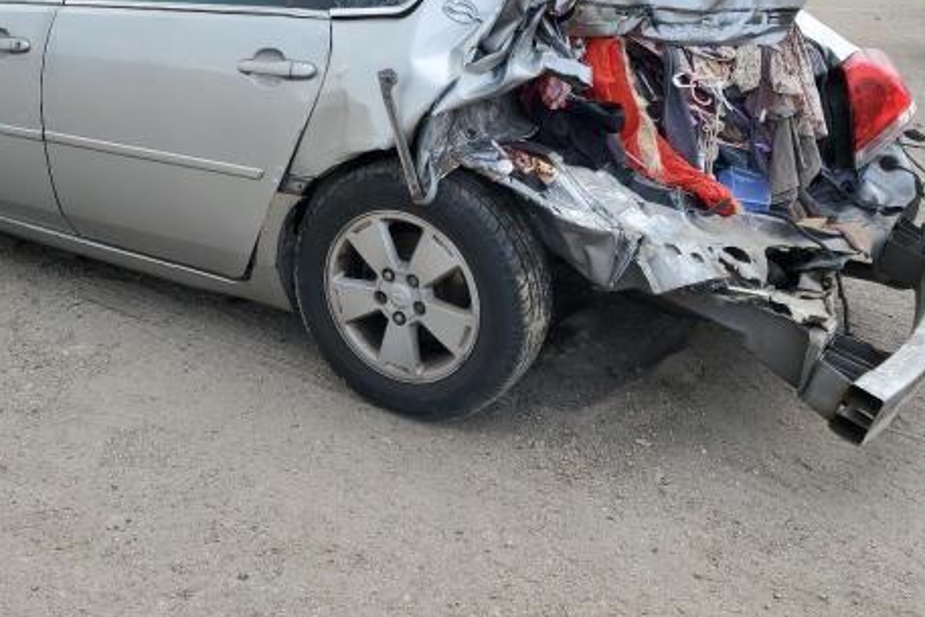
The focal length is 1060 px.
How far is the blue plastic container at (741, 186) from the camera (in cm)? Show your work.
Edge pixels: (729, 166), (768, 210)
Real size ≈ 19.8 cm
Size in pixels = √((768 − 729)² + (210 − 166)²) = 59 px
Depth = focal length × real size / size in pixels = 1060 × 19.8 / 59 = 355.7 cm
